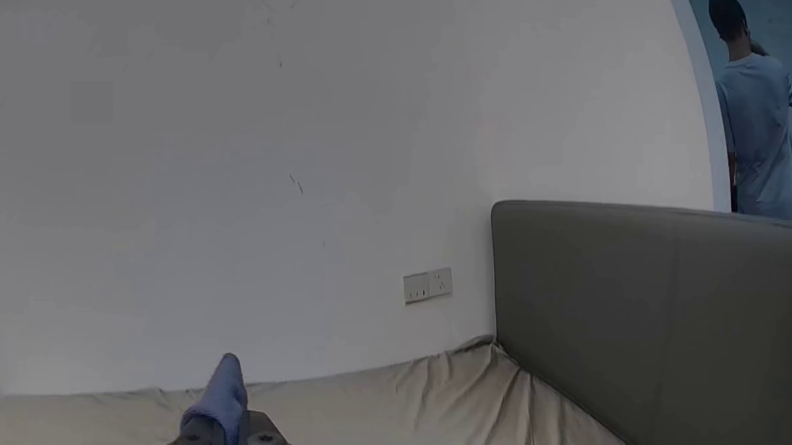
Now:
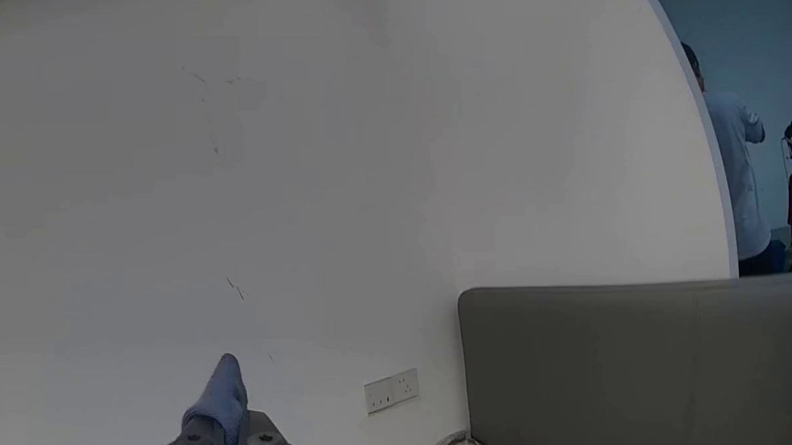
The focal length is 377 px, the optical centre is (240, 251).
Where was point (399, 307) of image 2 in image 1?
[437, 211]
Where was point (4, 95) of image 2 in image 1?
[87, 24]
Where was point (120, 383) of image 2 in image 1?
[196, 264]
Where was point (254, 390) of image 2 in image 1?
[308, 273]
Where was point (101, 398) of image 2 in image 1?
[178, 276]
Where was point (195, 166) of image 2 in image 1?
[262, 81]
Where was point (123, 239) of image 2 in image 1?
[201, 142]
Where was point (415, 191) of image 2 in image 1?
[458, 109]
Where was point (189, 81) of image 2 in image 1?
[255, 7]
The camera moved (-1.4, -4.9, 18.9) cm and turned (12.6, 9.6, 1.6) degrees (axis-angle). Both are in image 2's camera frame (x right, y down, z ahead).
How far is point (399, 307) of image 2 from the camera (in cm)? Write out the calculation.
Same point in image 1: (437, 211)
Lens distortion: too large to triangulate
Estimated depth ≈ 102.3 cm
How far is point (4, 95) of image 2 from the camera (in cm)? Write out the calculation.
Same point in image 1: (87, 24)
Lens distortion: too large to triangulate
Estimated depth ≈ 99.8 cm
